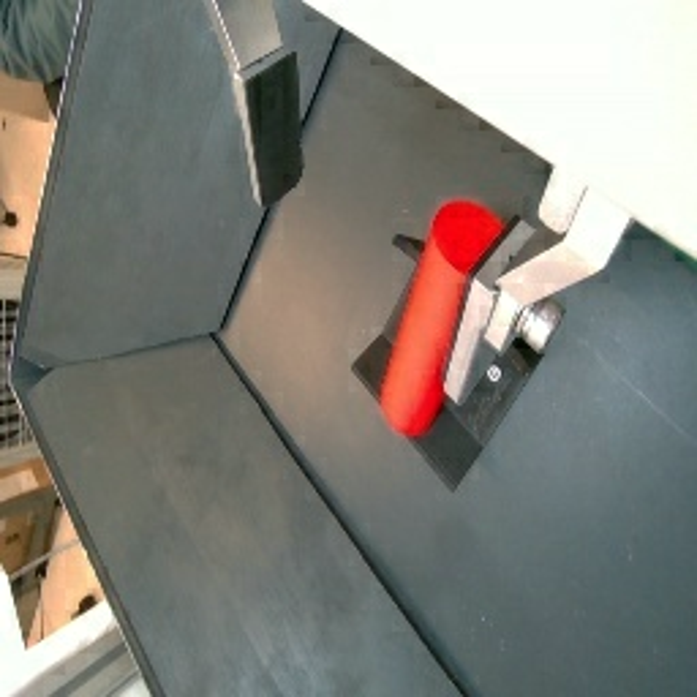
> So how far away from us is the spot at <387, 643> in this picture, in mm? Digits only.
397
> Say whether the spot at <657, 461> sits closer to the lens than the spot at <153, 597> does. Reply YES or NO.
YES
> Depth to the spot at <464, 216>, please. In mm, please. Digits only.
257
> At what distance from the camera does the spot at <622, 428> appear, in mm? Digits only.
313
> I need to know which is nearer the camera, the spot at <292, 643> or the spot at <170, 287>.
spot at <292, 643>
